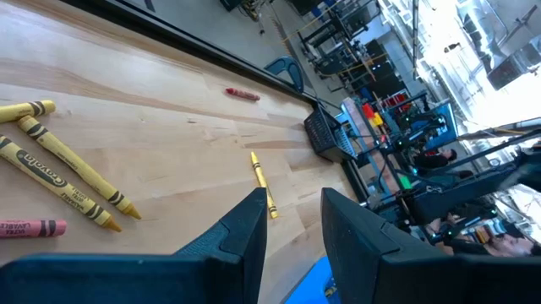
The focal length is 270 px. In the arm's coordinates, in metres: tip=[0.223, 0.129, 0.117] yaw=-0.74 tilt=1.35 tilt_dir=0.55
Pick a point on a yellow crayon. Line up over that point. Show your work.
Yellow crayon: at (30, 126)
Where the gripper would land: (112, 292)
Gap right in the image ≈ -0.092 m
Gap up in the image ≈ 0.065 m
Image right, in the arm's axes = (cos(yaw), sin(yaw)) = (cos(-0.74), sin(-0.74)) = (0.738, -0.674)
Image up, in the arm's axes = (-sin(yaw), cos(yaw)) = (0.674, 0.738)
Move = gap right * image right + gap up * image up = -0.092 * (0.738, -0.674) + 0.065 * (0.674, 0.738) = (-0.024, 0.110) m
New position = tip + move = (0.223, 0.129) + (-0.024, 0.110) = (0.199, 0.239) m
Length of the move = sqrt((-0.024)^2 + 0.110^2) = 0.113 m
Lined up before the move (within 0.02 m)? 0.113 >= 0.02, so no
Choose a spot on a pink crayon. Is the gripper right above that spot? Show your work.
Pink crayon: at (15, 228)
Where the gripper would land: (112, 292)
Gap right in the image ≈ -0.063 m
Gap up in the image ≈ 0.009 m
Image right, in the arm's axes = (cos(yaw), sin(yaw)) = (cos(-0.74), sin(-0.74)) = (0.738, -0.674)
Image up, in the arm's axes = (-sin(yaw), cos(yaw)) = (0.674, 0.738)
Move = gap right * image right + gap up * image up = -0.063 * (0.738, -0.674) + 0.009 * (0.674, 0.738) = (-0.040, 0.049) m
New position = tip + move = (0.223, 0.129) + (-0.040, 0.049) = (0.183, 0.178) m
Length of the move = sqrt((-0.040)^2 + 0.049^2) = 0.063 m
Lined up (within 0.02 m)? 0.063 >= 0.02, so no
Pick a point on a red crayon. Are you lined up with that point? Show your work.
Red crayon: at (232, 91)
Where the gripper would land: (112, 292)
Gap right in the image ≈ 0.041 m
Gap up in the image ≈ 0.303 m
Image right, in the arm's axes = (cos(yaw), sin(yaw)) = (cos(-0.74), sin(-0.74)) = (0.738, -0.674)
Image up, in the arm's axes = (-sin(yaw), cos(yaw)) = (0.674, 0.738)
Move = gap right * image right + gap up * image up = 0.041 * (0.738, -0.674) + 0.303 * (0.674, 0.738) = (0.234, 0.196) m
New position = tip + move = (0.223, 0.129) + (0.234, 0.196) = (0.457, 0.325) m
Length of the move = sqrt(0.234^2 + 0.196^2) = 0.305 m
Lined up (within 0.02 m)? 0.305 >= 0.02, so no
